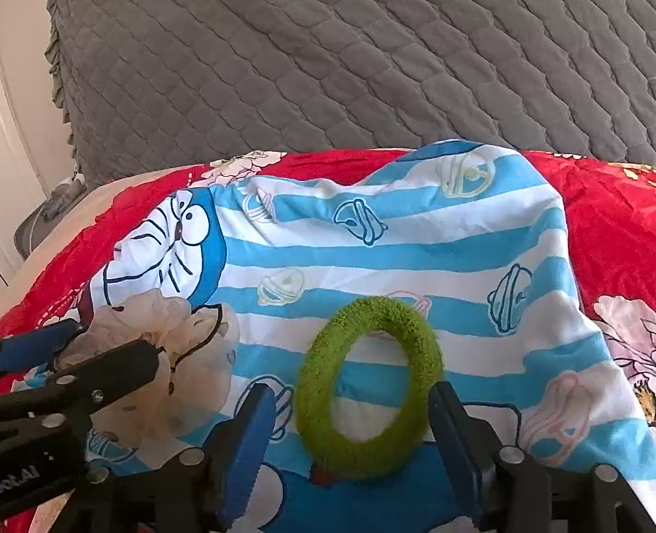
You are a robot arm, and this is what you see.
the spot at x=313, y=409 depth (from camera) (mm) = 131
the spot at x=434, y=516 → the spot at x=313, y=409 length (mm) = 67
the spot at x=434, y=516 depth (from camera) (mm) = 97
the spot at x=333, y=218 depth (mm) = 230
depth reading for the spot at x=337, y=287 (mm) = 209
